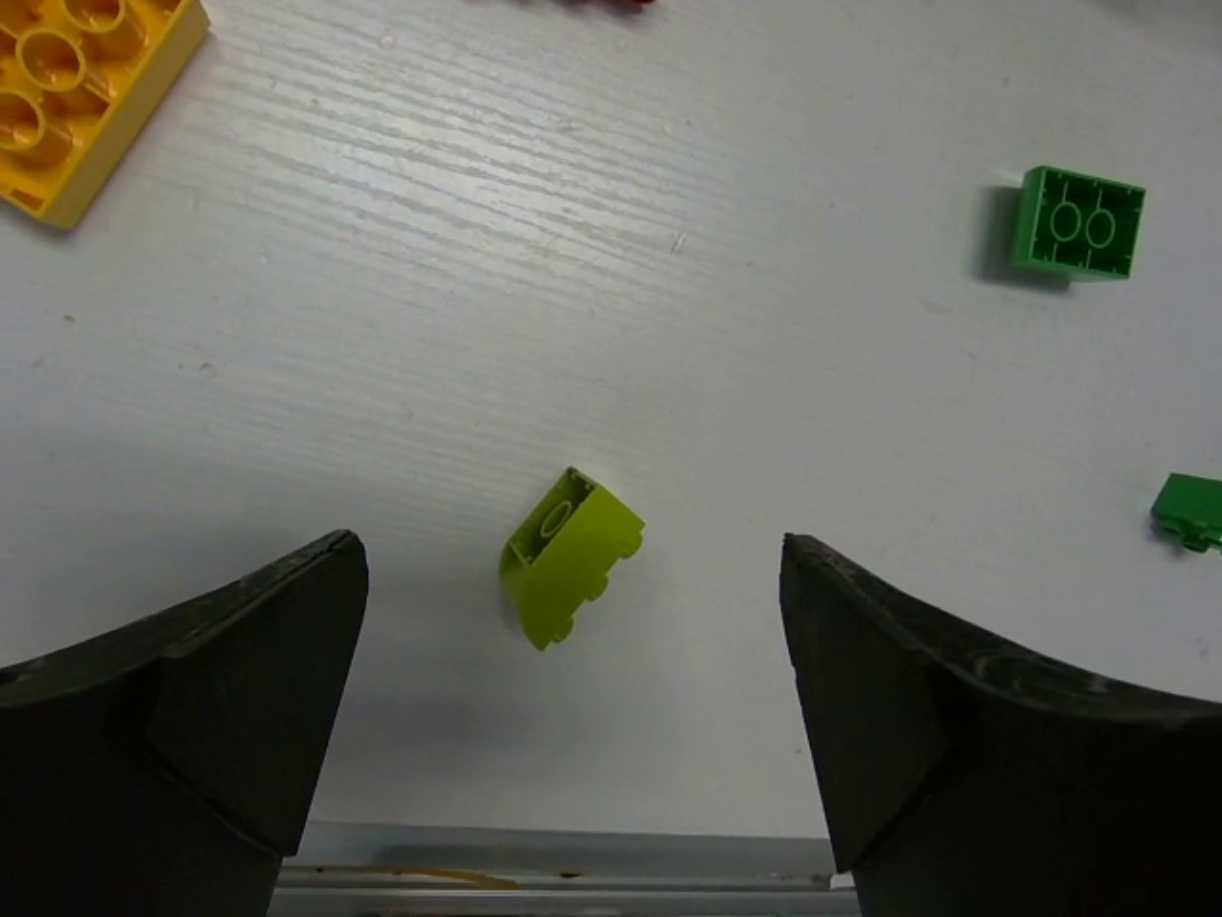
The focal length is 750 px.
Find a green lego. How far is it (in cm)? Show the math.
Location: (1079, 220)
Endpoints: (1067, 277), (1086, 176)
Span in the image = √((1086 - 1067)² + (277 - 176)²) = 103 px
Actual span ≈ 3.4 cm
Distance from the camera = focal length · actual span / span in the image = 750 · 3.4 / 103 = 24.8 cm
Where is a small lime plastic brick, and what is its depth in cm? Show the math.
Location: (562, 553)
Endpoints: (518, 612), (612, 497)
Span in the image = √((612 - 518)² + (612 - 497)²) = 149 px
Actual span ≈ 4.2 cm
Distance from the camera = focal length · actual span / span in the image = 750 · 4.2 / 149 = 21.1 cm
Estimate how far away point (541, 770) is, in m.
0.255
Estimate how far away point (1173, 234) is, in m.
0.297
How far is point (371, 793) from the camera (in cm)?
23.9
